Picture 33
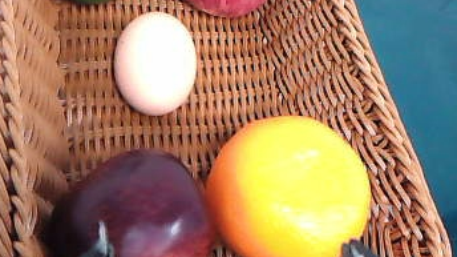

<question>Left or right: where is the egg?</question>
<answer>Left.</answer>
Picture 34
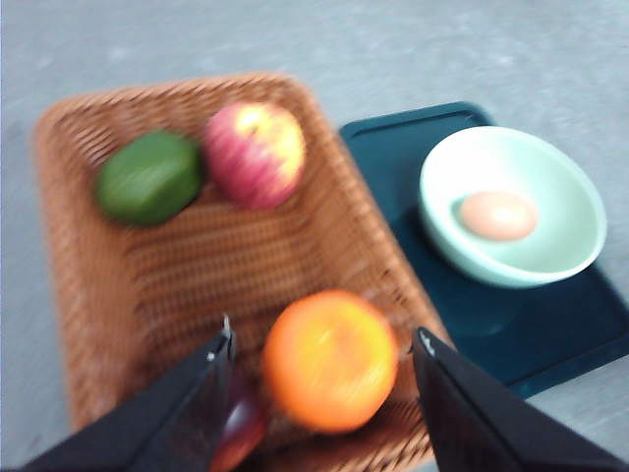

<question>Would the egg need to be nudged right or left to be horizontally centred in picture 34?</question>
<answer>Left.</answer>
